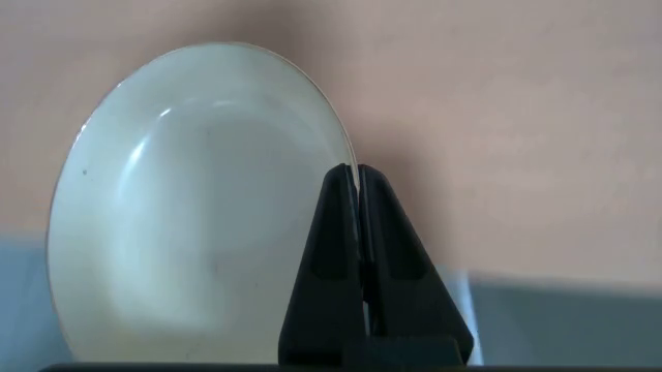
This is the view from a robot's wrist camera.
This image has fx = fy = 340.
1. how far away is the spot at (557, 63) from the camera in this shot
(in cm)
16.3cm.
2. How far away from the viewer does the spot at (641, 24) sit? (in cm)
16.1cm.
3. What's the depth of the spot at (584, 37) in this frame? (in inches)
6.4in.
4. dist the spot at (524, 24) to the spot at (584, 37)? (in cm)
2.8cm.
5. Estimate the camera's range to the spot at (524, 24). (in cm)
17.0cm.
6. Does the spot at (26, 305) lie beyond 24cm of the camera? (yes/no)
Yes.
